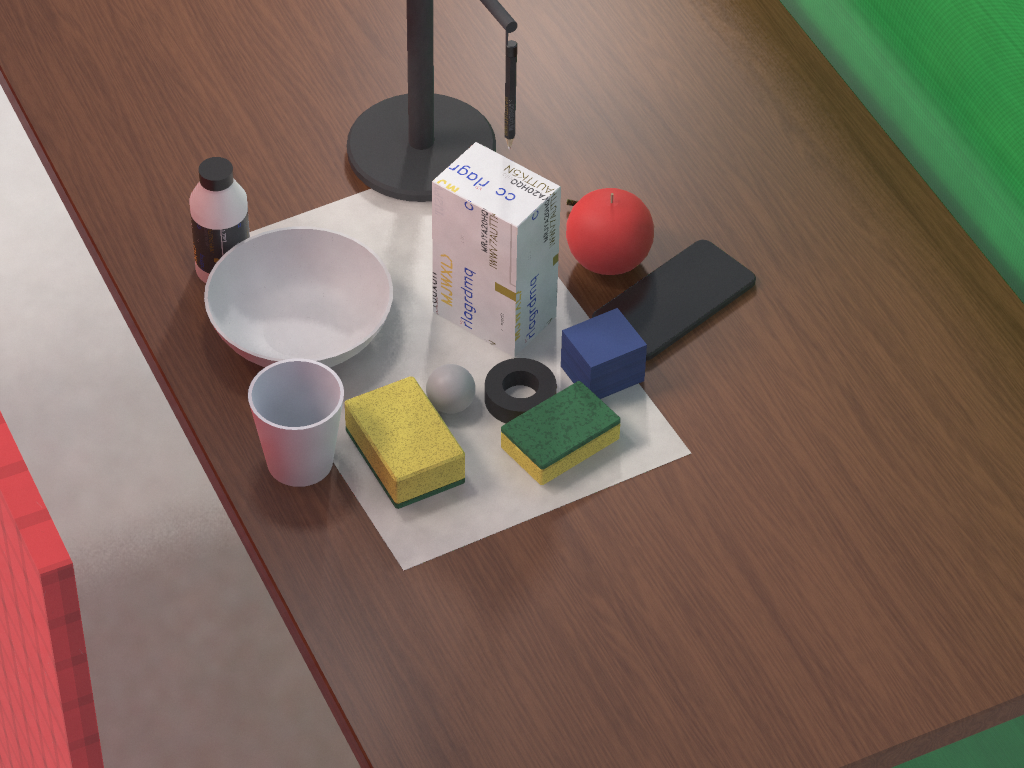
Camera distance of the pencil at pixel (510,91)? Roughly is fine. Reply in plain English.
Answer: Roughly 2.5 m.
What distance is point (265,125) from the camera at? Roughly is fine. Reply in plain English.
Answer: The camera is 2.8 m from point (265,125).
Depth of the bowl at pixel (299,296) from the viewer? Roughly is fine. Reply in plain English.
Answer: About 2.7 m from the camera.
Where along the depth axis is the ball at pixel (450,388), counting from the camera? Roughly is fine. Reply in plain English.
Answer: Looks like 2.5 m.
